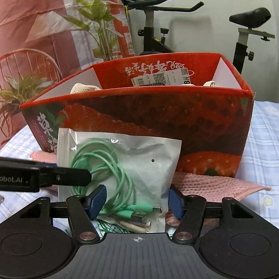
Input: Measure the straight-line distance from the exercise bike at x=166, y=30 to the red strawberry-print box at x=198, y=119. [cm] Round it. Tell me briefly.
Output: Straight line: 107 cm.
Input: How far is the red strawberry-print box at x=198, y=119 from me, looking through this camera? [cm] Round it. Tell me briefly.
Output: Its depth is about 13 cm.
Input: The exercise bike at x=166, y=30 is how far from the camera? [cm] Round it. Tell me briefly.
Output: 91 cm, roughly.
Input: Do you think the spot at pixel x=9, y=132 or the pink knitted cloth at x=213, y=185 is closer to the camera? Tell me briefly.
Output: The pink knitted cloth at x=213, y=185 is nearer the lens.
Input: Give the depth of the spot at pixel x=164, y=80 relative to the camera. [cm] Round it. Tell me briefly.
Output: Maybe 36 cm.
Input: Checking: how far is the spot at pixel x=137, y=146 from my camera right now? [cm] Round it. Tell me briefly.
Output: It's roughly 15 cm from the lens.
